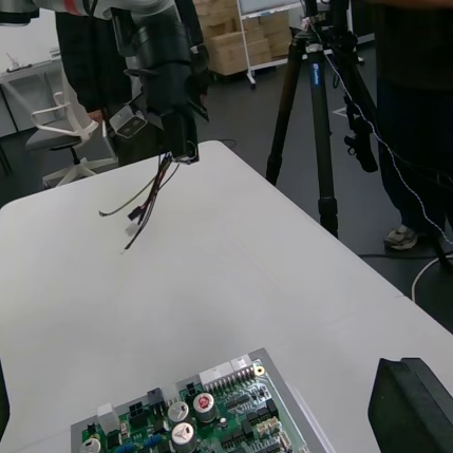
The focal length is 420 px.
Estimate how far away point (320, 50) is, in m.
1.133
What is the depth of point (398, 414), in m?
0.088
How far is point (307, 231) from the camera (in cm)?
82.4
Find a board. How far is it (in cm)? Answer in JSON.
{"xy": [251, 446], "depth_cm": 32.4}
